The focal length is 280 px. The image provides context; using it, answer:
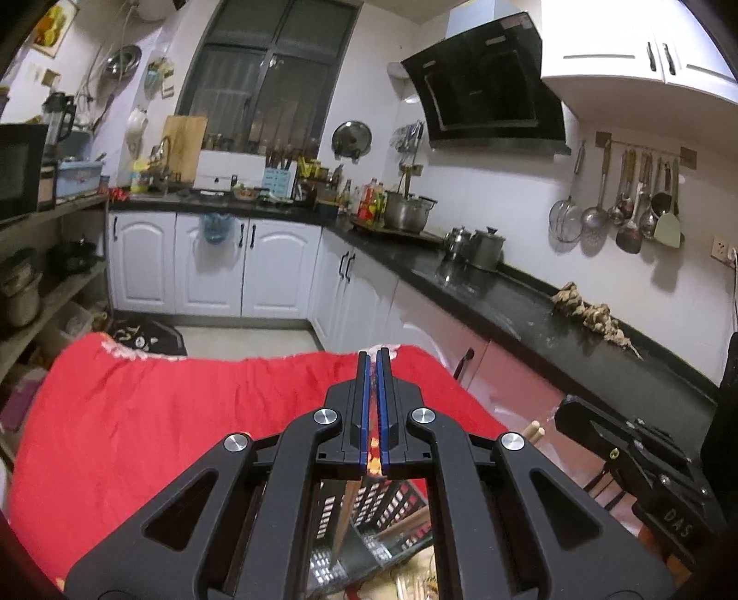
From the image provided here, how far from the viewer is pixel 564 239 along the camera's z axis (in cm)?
86.1

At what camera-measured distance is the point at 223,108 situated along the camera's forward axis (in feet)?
5.137

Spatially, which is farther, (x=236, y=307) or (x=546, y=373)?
(x=236, y=307)

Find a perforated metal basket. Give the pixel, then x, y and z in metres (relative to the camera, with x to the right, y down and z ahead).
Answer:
(392, 508), at (0.024, 0.212, 0.222)

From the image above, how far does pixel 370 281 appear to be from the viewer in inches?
41.18

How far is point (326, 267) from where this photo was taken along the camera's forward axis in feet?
4.869

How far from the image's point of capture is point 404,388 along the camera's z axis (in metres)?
0.093

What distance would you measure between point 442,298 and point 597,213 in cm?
68.8

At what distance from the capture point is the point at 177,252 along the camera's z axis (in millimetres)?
1250

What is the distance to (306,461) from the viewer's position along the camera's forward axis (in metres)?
0.061

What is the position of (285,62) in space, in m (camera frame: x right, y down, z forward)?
(-0.640, -1.774, 1.575)

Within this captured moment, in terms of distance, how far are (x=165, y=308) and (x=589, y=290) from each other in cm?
202.9

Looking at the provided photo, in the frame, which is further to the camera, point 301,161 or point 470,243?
point 301,161

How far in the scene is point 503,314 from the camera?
1.898ft

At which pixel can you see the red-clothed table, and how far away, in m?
(162, 416), 0.300 m

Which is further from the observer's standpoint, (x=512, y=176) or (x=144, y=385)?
(x=512, y=176)

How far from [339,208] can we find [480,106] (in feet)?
3.837

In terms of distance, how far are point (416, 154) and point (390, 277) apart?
1236mm

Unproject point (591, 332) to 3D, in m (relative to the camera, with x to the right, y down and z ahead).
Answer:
(0.626, 0.109, 0.616)
